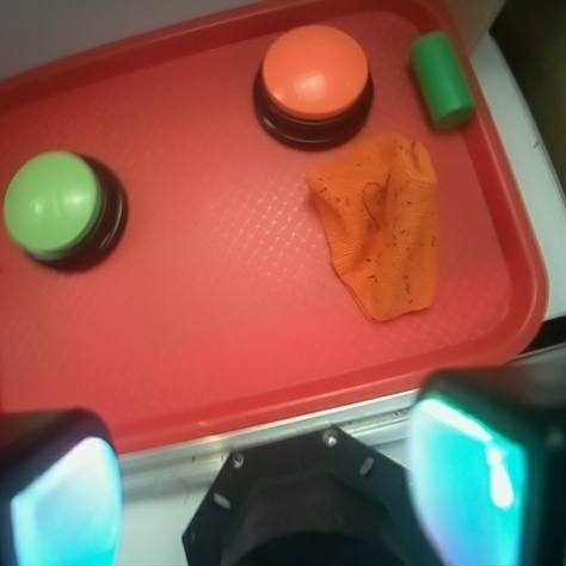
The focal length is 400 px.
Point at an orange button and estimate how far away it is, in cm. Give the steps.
Location: (314, 66)
Opposite edges: (263, 72), (368, 72)
Size in the image = 368 − 263 = 105 px
True size ≈ 7.3 cm
Depth = focal length × true size ÷ size in the image = 400 × 7.3 ÷ 105 = 27.8 cm
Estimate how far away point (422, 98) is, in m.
0.297
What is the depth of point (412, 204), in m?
0.208
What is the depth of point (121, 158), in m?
0.306
